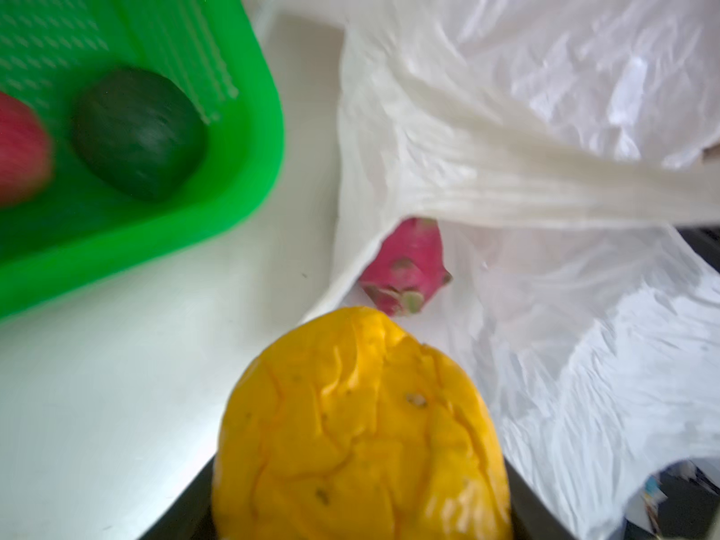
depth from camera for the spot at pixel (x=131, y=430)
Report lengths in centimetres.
About 19.0 centimetres from the camera.
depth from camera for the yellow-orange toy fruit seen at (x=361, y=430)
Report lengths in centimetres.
About 6.0 centimetres from the camera.
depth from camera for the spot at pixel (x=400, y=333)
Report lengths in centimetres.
About 8.0 centimetres from the camera.
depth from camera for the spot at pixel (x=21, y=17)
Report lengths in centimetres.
About 17.9 centimetres from the camera.
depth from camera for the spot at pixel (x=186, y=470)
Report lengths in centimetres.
About 20.5 centimetres from the camera.
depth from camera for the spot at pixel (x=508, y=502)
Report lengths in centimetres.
About 6.2 centimetres from the camera.
